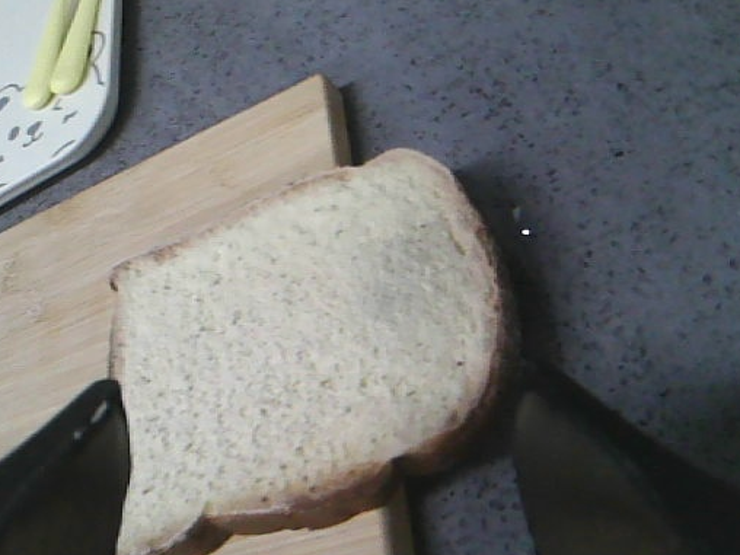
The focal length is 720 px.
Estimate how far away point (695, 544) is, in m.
0.065
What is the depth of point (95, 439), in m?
0.096
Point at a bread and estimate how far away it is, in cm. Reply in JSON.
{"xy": [311, 347], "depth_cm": 21.1}
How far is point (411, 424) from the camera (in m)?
0.184
